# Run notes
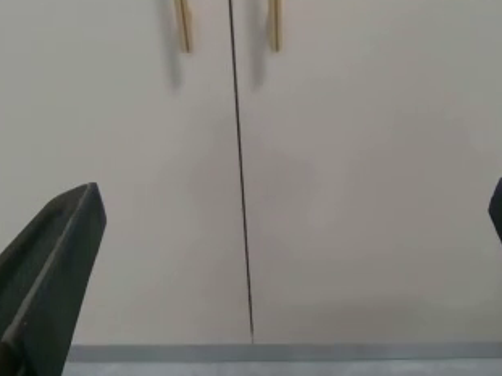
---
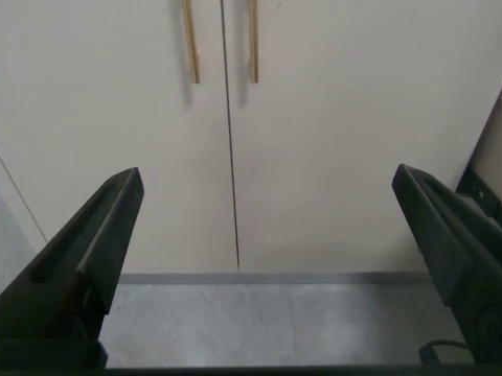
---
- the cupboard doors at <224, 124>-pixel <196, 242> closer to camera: the cupboard doors at <224, 124>
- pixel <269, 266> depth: 0.756 meters
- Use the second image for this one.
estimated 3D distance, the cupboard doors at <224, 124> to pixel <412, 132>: 0.303 meters
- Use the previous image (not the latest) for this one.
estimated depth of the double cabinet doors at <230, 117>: 0.549 meters
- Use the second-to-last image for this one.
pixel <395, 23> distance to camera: 0.494 meters
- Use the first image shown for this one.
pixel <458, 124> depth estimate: 0.555 meters
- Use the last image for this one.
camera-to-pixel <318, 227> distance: 0.685 meters
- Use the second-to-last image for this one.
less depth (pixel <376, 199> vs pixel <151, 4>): pixel <151, 4>
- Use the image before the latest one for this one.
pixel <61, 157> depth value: 0.577 meters
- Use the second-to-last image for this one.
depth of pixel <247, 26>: 0.497 meters
